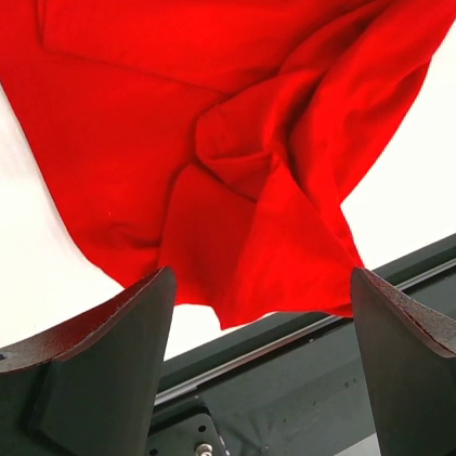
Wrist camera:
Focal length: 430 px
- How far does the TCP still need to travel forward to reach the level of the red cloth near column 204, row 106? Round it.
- 0.15 metres
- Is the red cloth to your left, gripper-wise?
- yes
